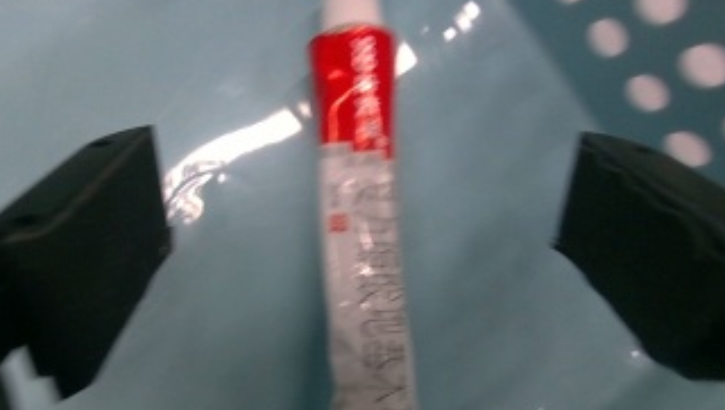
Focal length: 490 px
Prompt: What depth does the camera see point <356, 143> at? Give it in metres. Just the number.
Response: 0.103

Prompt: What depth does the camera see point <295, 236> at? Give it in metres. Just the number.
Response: 0.122

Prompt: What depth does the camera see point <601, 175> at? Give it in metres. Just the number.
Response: 0.085

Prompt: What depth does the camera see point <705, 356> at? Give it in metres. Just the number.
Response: 0.072

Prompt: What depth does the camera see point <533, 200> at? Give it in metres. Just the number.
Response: 0.128

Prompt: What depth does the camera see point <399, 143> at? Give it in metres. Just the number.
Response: 0.126

